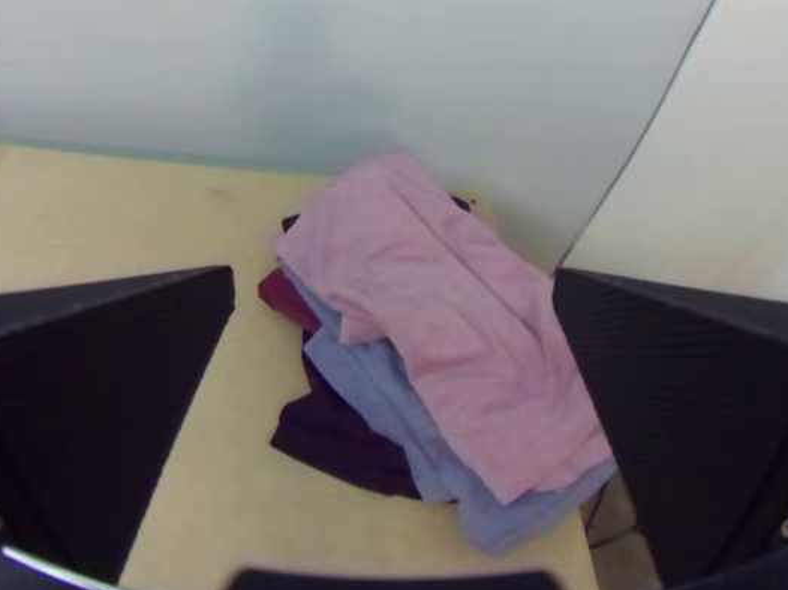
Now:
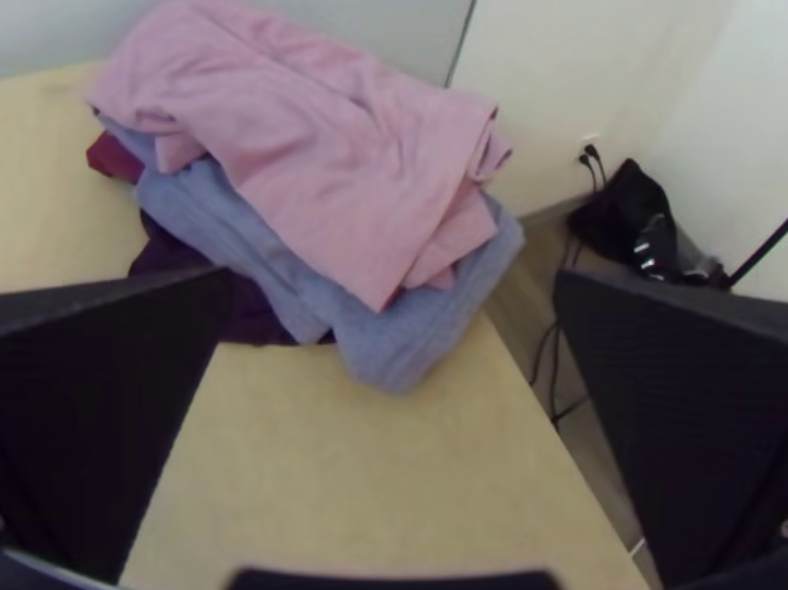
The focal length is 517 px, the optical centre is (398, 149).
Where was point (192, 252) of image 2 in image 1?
[353, 413]
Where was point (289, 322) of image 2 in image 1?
[422, 486]
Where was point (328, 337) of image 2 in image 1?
[451, 503]
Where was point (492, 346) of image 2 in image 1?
[572, 525]
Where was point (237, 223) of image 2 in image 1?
[404, 408]
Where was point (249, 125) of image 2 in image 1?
[435, 334]
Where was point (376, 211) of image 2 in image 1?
[527, 434]
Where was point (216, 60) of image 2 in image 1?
[408, 251]
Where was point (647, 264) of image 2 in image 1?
hidden
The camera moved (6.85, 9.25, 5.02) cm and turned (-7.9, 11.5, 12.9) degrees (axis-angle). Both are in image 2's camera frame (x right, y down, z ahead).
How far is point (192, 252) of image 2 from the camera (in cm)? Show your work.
Match in image 1: (353, 413)
Lens distortion: too large to triangulate
Estimated depth: about 32.2 cm
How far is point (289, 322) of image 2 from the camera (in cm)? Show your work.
Match in image 1: (422, 486)
Lens distortion: too large to triangulate
Estimated depth: about 30.6 cm
